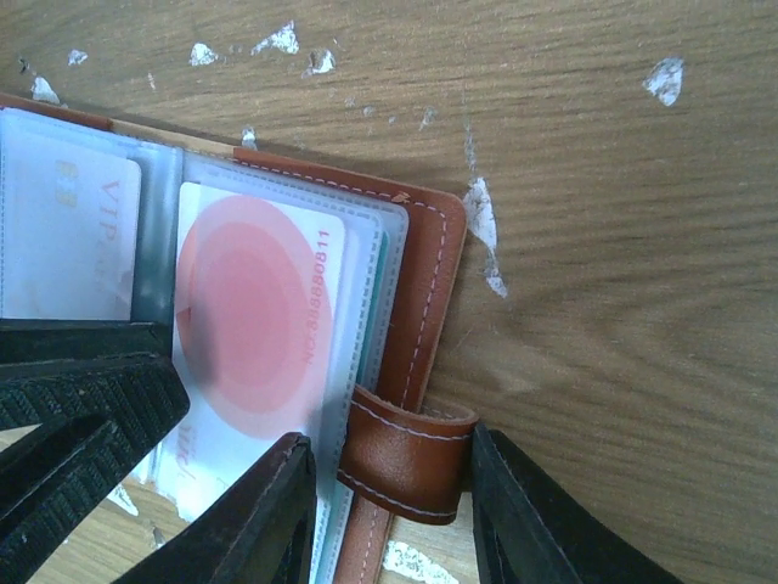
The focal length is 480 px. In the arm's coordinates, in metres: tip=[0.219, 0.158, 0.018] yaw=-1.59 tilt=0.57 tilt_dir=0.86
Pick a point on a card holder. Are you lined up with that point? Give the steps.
Card holder: at (406, 450)
Spot straight below the gripper: (393, 457)
Offset right in the picture ≈ 0.006 m
Offset up in the picture ≈ 0.005 m
Picture right, in the arm's axes = (cos(yaw), sin(yaw)) = (cos(-1.59), sin(-1.59)) = (-0.019, -1.000)
Picture up, in the arm's axes = (-sin(yaw), cos(yaw)) = (1.000, -0.019)
Move = offset right × picture right + offset up × picture up = 0.006 × (-0.019, -1.000) + 0.005 × (1.000, -0.019) = (0.005, -0.006) m
Goal = tip + move = (0.219, 0.158) + (0.005, -0.006) = (0.224, 0.152) m
Length of the move = √(0.005² + (-0.006)²) = 0.008 m
Lined up (within 0.02 m)? 0.008 < 0.02, so yes
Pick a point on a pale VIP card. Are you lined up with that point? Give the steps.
Pale VIP card: at (71, 195)
Spot straight below the gripper: (393, 457)
Offset right in the picture ≈ -0.093 m
Offset up in the picture ≈ 0.057 m
Picture right, in the arm's axes = (cos(yaw), sin(yaw)) = (cos(-1.59), sin(-1.59)) = (-0.019, -1.000)
Picture up, in the arm's axes = (-sin(yaw), cos(yaw)) = (1.000, -0.019)
Move = offset right × picture right + offset up × picture up = -0.093 × (-0.019, -1.000) + 0.057 × (1.000, -0.019) = (0.059, 0.092) m
Goal = tip + move = (0.219, 0.158) + (0.059, 0.092) = (0.278, 0.250) m
Length of the move = √(0.059² + 0.092²) = 0.109 m
Lined up (within 0.02 m)? 0.109 ≥ 0.02, so no
